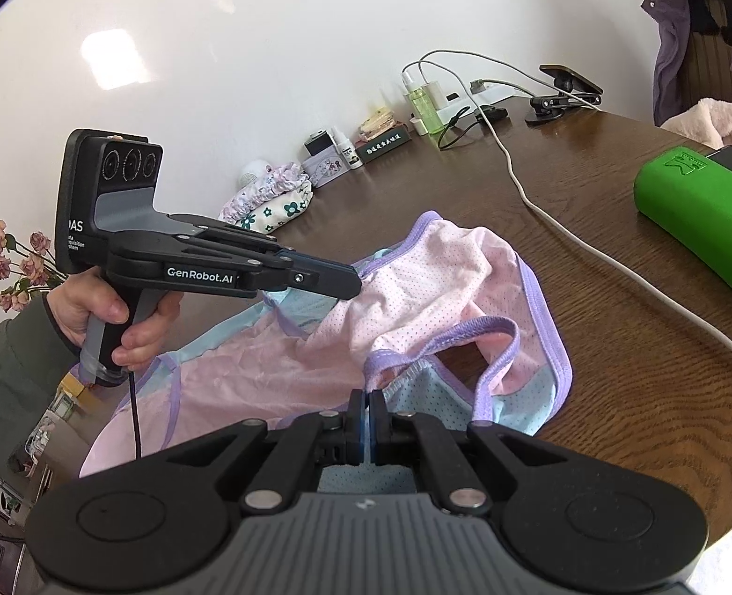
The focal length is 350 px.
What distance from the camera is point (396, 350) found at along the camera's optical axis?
6.01 inches

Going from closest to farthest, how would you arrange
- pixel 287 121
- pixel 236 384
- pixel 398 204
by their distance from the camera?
pixel 236 384 < pixel 398 204 < pixel 287 121

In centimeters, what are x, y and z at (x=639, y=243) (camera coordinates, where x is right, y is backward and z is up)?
(16.3, -16.0, 3.4)

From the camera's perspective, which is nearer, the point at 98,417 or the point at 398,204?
the point at 398,204

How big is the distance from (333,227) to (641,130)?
0.392 metres

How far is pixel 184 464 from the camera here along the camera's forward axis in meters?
0.065

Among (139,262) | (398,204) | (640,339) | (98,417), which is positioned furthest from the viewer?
(98,417)

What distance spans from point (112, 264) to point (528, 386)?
0.202 m

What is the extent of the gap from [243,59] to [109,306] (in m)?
0.694

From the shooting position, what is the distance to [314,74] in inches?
25.17

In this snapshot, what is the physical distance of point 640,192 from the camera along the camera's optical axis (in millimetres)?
163

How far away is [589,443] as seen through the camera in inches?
4.20

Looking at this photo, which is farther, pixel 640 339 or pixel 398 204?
pixel 398 204

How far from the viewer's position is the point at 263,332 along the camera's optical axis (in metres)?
0.310

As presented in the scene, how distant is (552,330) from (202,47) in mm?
856

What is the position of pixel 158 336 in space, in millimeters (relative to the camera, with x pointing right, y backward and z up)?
(-144, -210, -25)

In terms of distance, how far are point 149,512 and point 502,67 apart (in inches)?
34.06

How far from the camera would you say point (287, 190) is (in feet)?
1.862

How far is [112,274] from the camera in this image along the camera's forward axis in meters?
0.148

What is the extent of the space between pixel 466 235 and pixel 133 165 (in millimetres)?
217

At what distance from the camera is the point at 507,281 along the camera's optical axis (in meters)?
0.172

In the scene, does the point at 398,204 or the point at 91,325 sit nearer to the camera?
the point at 91,325

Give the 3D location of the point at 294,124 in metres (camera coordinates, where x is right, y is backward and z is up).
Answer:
(-0.161, -0.704, 0.389)
